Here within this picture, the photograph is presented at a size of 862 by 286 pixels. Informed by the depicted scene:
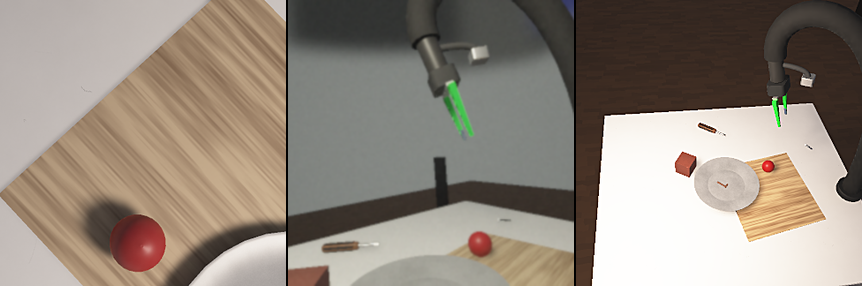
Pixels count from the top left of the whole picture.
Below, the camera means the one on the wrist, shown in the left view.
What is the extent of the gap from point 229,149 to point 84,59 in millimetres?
144

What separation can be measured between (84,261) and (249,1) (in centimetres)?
26.5

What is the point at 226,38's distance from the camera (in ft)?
1.267

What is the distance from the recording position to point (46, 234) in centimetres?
34.3

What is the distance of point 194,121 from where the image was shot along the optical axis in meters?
0.373

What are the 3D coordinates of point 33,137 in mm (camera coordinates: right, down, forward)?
(-90, -4, 352)

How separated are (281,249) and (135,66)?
0.190 metres

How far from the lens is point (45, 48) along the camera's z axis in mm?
362

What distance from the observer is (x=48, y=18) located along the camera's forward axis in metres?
0.365

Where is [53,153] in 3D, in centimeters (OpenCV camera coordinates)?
(-7.3, 0.9, 35.1)

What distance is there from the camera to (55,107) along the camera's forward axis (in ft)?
1.172

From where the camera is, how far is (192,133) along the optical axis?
0.371 m

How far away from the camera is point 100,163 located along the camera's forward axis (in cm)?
35.6

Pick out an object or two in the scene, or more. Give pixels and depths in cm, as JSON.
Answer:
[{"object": "ball", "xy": [137, 243], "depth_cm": 31.1}]

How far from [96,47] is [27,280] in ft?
0.655
